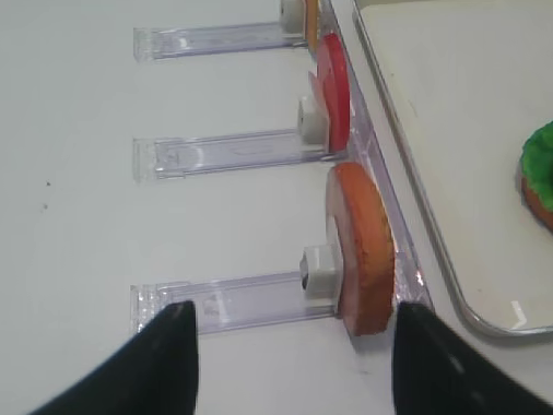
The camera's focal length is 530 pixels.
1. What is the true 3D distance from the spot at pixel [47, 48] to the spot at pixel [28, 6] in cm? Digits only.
7.1
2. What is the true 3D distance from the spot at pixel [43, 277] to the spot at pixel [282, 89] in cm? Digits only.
23.6
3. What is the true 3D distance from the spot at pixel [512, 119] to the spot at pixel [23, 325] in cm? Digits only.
38.7
